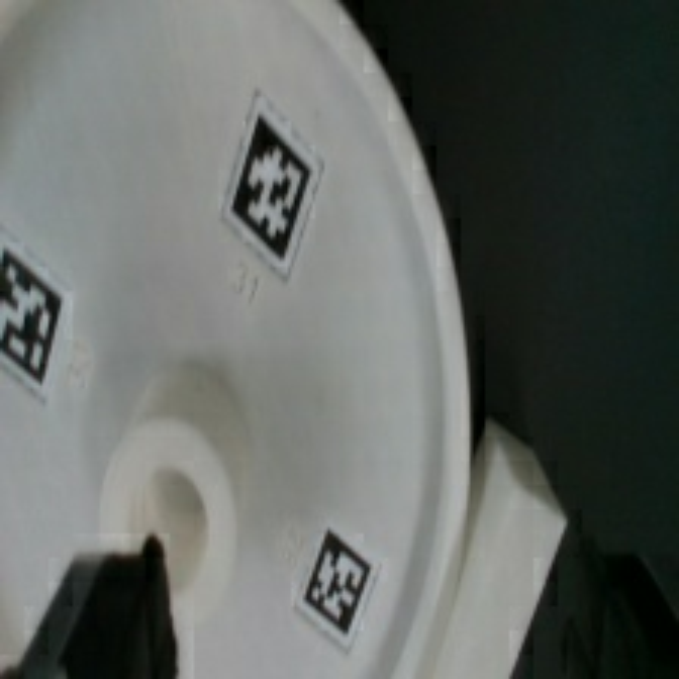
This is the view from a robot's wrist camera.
Measured from the camera, the point at 125,216 is 163 millimetres away.
Measured from the camera, the point at 143,240 is 165 millimetres away.
Measured from the camera, the point at 43,395 is 172 millimetres away.
Measured from the camera, the point at 292,198 is 165 millimetres away.
Measured from the camera, the point at 74,353 is 170 millimetres away.
Measured from the camera, the point at 350,404 is 179 millimetres away.
